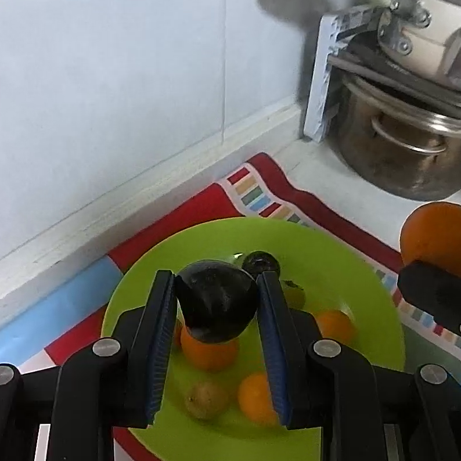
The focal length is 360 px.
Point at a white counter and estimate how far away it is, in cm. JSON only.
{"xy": [342, 175], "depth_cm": 40.3}
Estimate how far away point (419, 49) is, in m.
0.295
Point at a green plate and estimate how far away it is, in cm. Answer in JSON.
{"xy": [359, 261], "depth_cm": 28.1}
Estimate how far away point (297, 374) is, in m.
0.070
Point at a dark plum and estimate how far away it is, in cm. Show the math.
Pixel: (213, 299)
Endpoints: (182, 311), (257, 287)
Apparent size = √((257 − 182)² + (311 − 287)²) = 79 px
Actual size ≈ 2.5 cm
Depth = focal length × actual size / apparent size = 360 × 2.5 / 79 = 11.4 cm
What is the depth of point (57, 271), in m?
0.255
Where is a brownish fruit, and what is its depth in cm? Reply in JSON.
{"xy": [205, 399], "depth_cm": 19.3}
